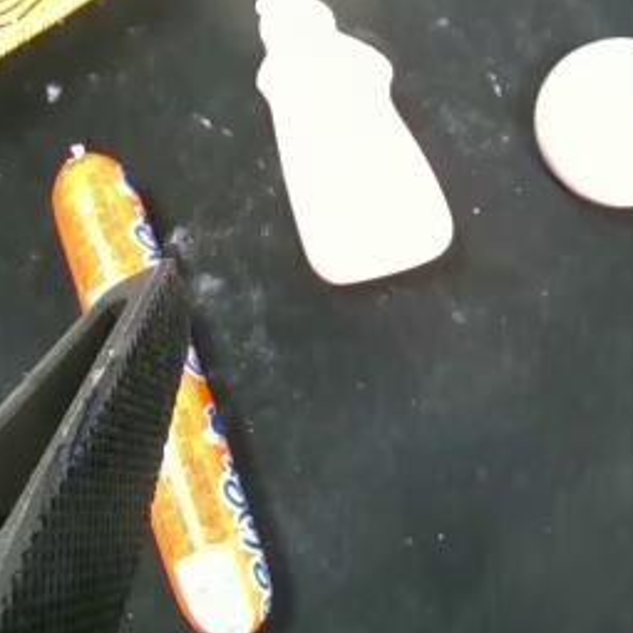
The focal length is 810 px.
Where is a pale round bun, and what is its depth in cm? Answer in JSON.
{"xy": [621, 98], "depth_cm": 31.9}
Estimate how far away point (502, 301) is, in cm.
31.3
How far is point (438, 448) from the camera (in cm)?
28.7
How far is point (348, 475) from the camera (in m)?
0.277
